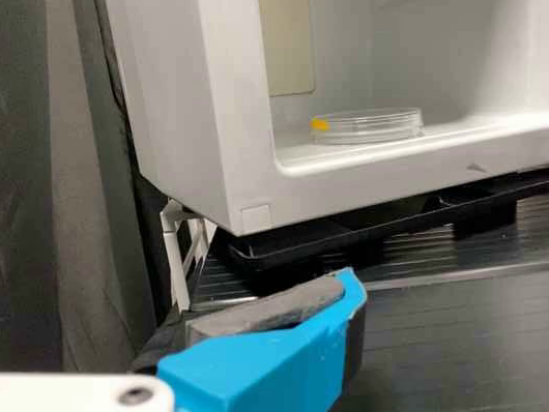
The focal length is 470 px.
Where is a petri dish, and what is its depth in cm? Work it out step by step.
Position in the image: (387, 123)
Edge pixels: (311, 129), (421, 122)
Size in the image = sqrt((421 - 311)^2 + (129 - 122)^2) = 110 px
Actual size: about 8.8 cm
Distance from the camera = focal length * actual size / size in the image = 470 * 8.8 / 110 = 37.6 cm
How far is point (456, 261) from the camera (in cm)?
30.0
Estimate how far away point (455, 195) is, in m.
0.351
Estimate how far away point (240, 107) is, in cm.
24.9
